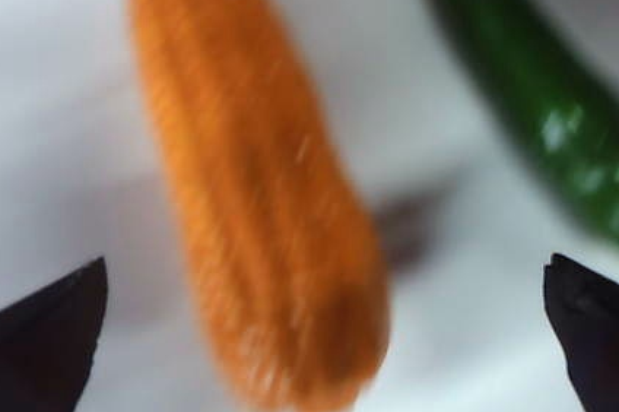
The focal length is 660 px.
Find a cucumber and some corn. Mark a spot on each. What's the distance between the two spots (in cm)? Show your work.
Cucumber: pixel (536, 86), depth ~ 18.3 cm
Corn: pixel (259, 231), depth ~ 15.1 cm
Gap across the image ~ 8.2 cm
Depth gap = 18.3 - 15.1 = 3.2 cm
Distance = sqrt(gap across the image**2 + depth gap**2) = sqrt(8.2**2 + 3.2**2) = 8.8 cm
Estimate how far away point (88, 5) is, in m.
0.216
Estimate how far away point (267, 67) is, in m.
0.160
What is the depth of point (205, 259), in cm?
15.5
